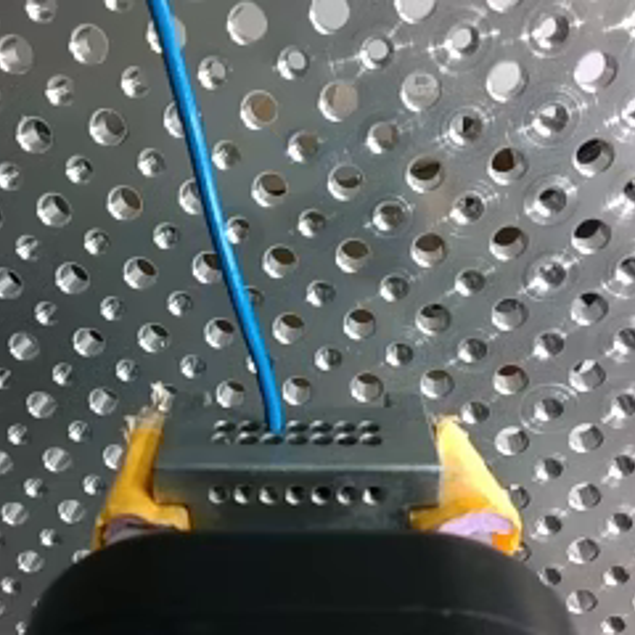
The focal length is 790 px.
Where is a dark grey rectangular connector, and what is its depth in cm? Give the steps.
Position in the image: (337, 474)
Opposite edges: (157, 463), (437, 463)
Apparent span = 437 - 157 = 280 px
Physical span ≈ 4.0 cm
Depth = focal length × physical span / apparent span = 790 × 4.0 / 280 = 11.3 cm
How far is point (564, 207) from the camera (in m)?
0.202
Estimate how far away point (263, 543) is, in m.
0.082
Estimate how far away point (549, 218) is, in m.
0.203
